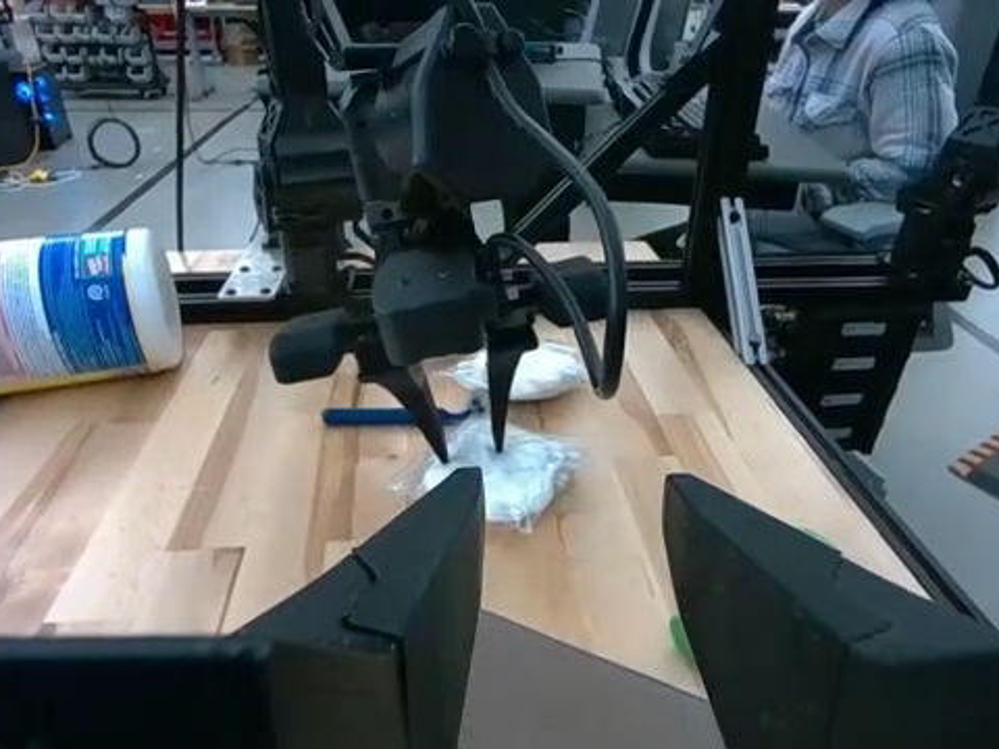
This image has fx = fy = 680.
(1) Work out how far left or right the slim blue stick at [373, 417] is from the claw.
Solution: Left by 11.0 cm.
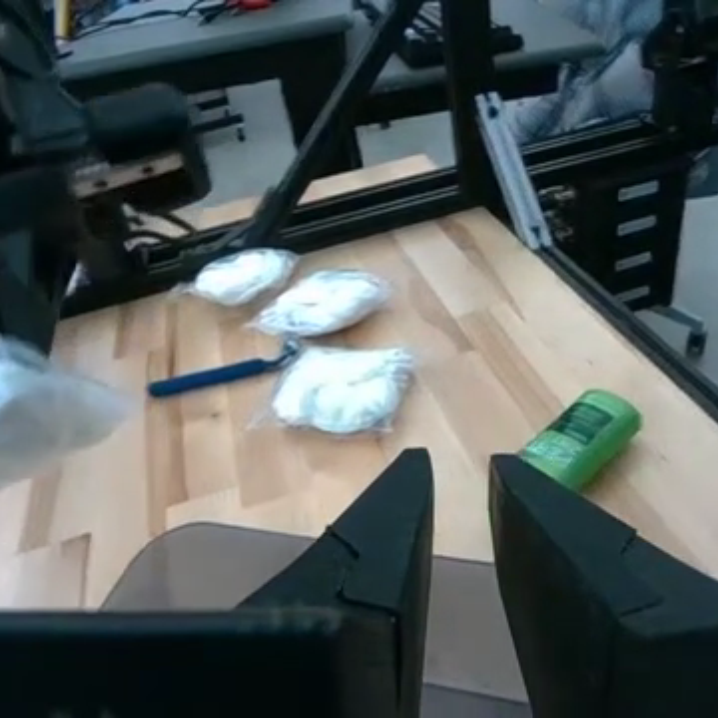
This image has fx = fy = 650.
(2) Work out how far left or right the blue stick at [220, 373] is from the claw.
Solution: Left by 14.3 cm.
